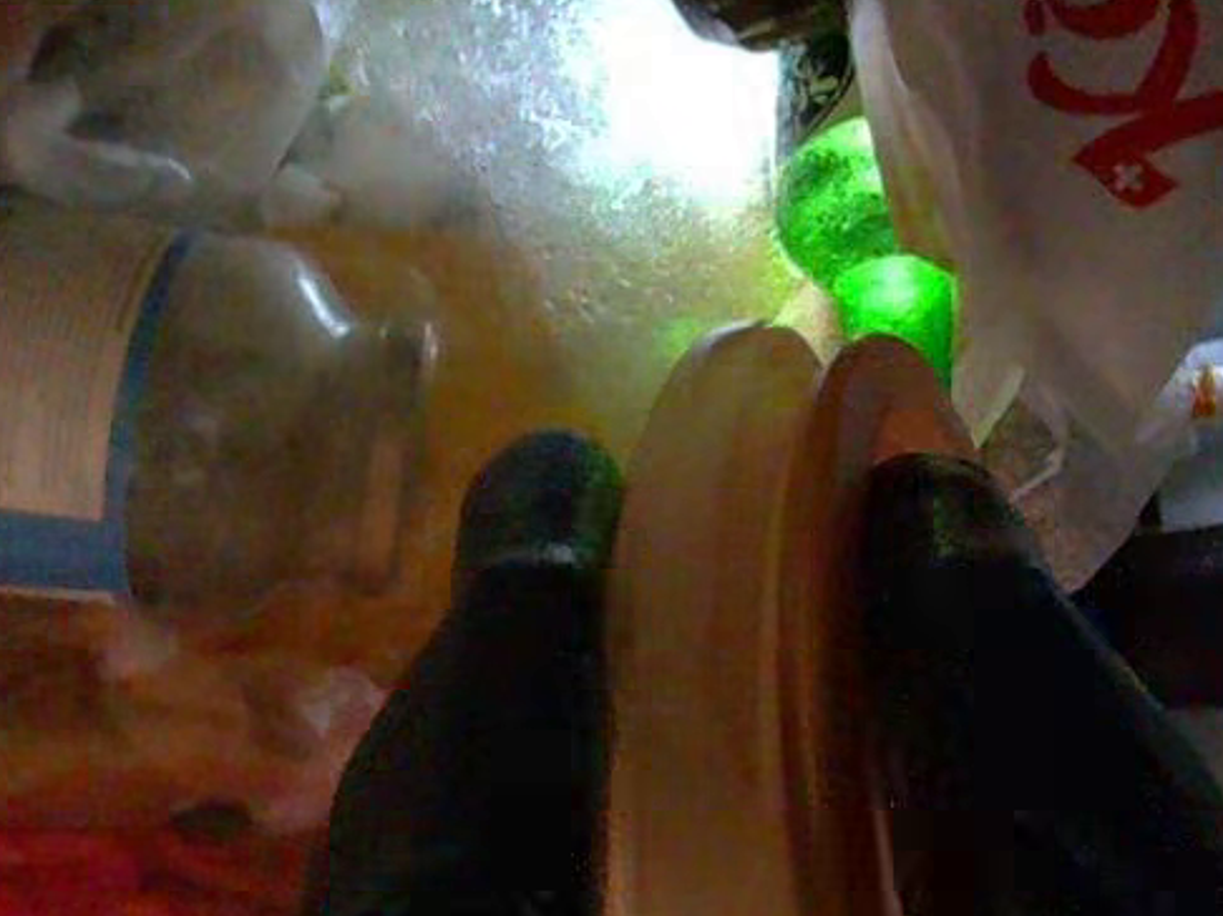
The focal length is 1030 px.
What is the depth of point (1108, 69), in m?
0.226
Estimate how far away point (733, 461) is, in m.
0.090
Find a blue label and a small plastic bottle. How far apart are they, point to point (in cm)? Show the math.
Blue label: pixel (1, 547), depth ~ 18.3 cm
Small plastic bottle: pixel (144, 411), depth ~ 18.4 cm
Offset in the image plane ~ 3.5 cm
Depth offset = 18.4 - 18.3 = 0.1 cm
Straight-line distance = sqrt(offset in the image plane**2 + depth offset**2) = sqrt(3.5**2 + 0.1**2) = 3.5 cm
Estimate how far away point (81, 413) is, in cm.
17.8
